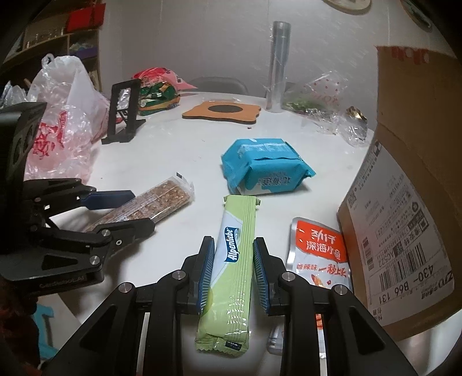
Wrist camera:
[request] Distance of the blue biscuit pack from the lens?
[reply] Approx. 174 mm.
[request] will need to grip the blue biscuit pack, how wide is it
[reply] Approx. 97 mm.
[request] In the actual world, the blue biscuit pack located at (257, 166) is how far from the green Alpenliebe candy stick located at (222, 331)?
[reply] Approx. 145 mm.
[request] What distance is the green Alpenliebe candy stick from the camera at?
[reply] Approx. 78 mm.
